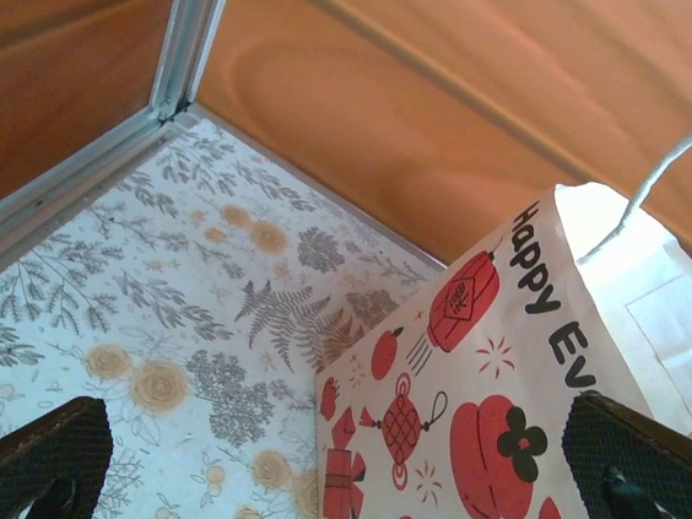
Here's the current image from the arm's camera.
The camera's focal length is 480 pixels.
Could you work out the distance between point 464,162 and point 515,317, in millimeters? About 358 millimeters.
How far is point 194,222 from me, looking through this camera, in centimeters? Roughly 46.6 centimeters from the viewpoint.
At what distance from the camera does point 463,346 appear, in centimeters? About 25.9 centimeters.
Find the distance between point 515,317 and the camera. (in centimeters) Estimated at 23.4 centimeters.
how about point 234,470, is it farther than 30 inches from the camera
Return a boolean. False
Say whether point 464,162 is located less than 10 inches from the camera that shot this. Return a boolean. False
